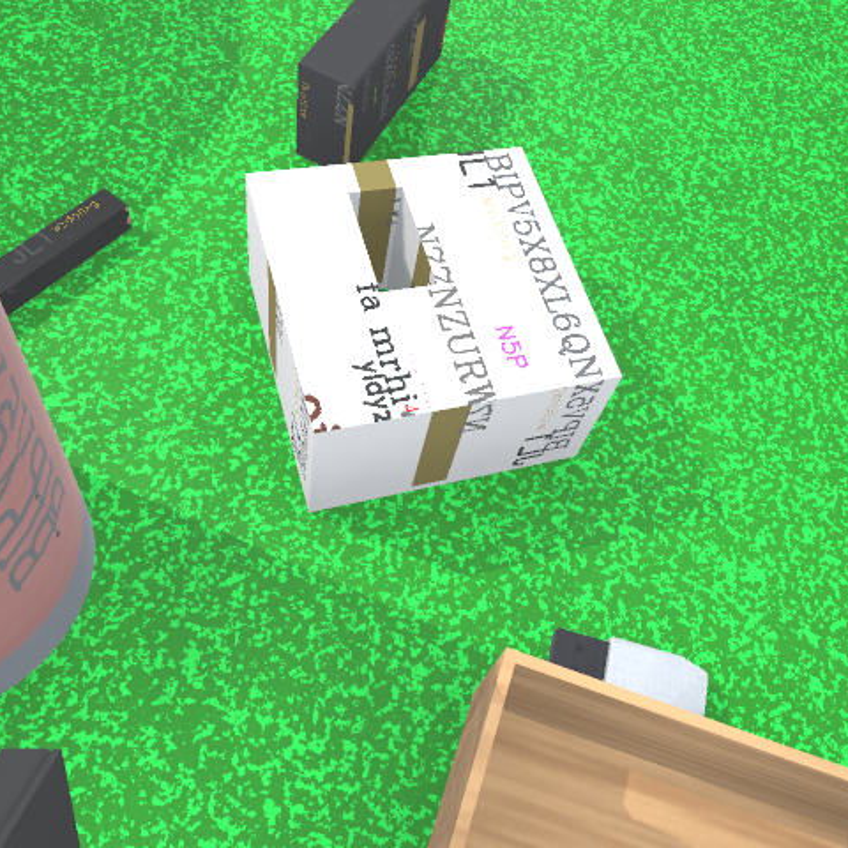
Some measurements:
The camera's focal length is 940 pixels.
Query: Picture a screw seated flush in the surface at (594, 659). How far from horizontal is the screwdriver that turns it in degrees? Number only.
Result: 90
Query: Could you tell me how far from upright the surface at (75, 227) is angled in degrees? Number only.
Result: 89
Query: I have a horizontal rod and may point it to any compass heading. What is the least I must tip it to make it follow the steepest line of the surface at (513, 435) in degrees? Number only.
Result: 90
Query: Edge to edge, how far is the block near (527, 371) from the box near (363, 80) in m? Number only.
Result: 0.03
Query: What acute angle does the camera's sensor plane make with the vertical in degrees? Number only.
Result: 60
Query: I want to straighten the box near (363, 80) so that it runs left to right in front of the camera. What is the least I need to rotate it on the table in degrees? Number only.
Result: 64
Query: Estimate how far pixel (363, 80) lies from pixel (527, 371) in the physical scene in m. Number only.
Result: 0.10
